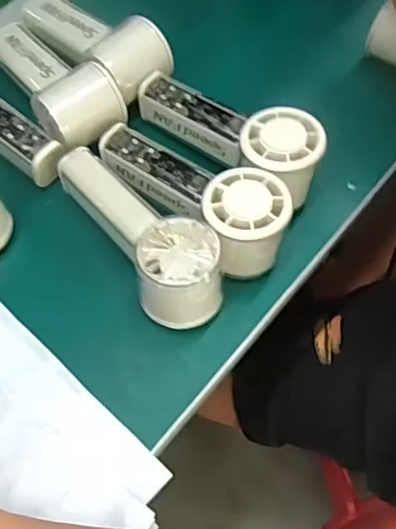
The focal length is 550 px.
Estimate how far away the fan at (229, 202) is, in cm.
40.1
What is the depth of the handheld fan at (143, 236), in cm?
39.3
